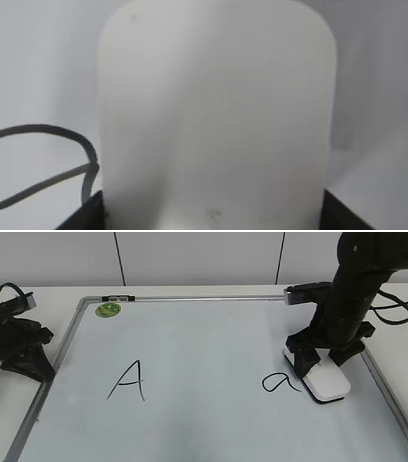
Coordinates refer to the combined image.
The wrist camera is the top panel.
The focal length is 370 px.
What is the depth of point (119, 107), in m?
0.096
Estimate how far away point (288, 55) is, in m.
0.093
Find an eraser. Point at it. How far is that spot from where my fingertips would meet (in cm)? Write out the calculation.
Where the fingertips would meet: pixel (209, 214), depth ≈ 12.1 cm
Eraser: pixel (215, 159), depth ≈ 9.9 cm
Forward = object depth − fingertip depth = 9.9 − 12.1 = -2.2 cm
Right of the fingertips ≈ 0.2 cm
Down from the fingertips ≈ -1.9 cm
Total distance = √(forward² + right² + down²) = √((-2.2)² + 0.2² + (-1.9)²) = 2.9 cm
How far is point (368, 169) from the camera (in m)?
0.145
